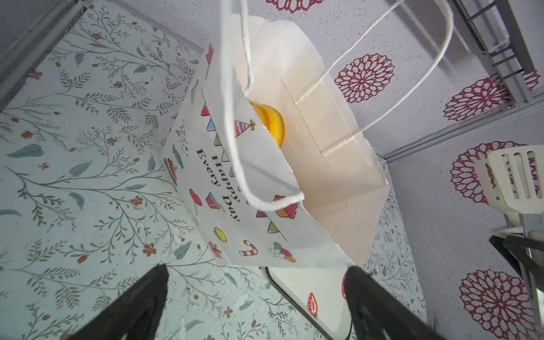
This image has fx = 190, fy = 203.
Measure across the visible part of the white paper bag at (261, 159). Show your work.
Actual span: about 26.8 cm
Edge pixels: (184, 202), (350, 110)
Span in pixels = sqrt((350 - 184)^2 + (202 - 110)^2) = 190 px
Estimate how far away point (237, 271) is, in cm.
35.7
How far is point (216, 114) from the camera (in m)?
0.166
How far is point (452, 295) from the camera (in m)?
0.635
